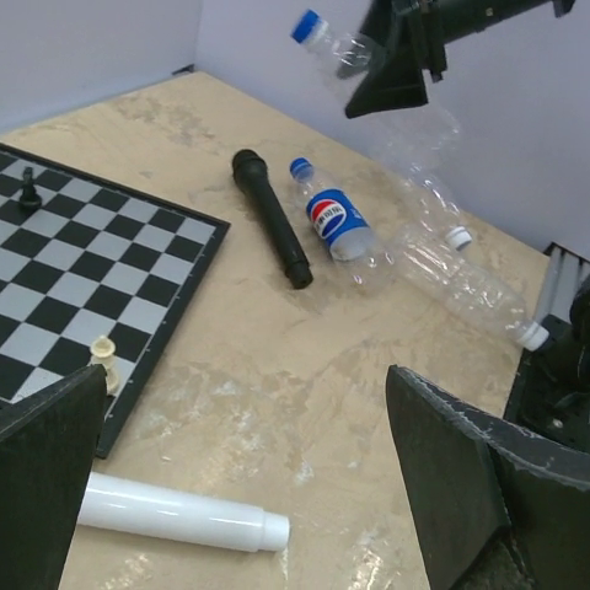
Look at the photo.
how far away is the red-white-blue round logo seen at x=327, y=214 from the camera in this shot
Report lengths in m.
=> It's roughly 0.594 m from the lens.
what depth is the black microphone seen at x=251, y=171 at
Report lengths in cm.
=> Around 63.5 cm.
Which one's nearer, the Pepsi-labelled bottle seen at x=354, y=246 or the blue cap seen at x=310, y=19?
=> The closer one is the blue cap.
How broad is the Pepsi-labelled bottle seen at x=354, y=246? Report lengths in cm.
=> 5.4 cm wide.
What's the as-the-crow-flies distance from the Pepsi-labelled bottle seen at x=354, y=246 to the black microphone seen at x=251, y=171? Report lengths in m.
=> About 0.175 m.
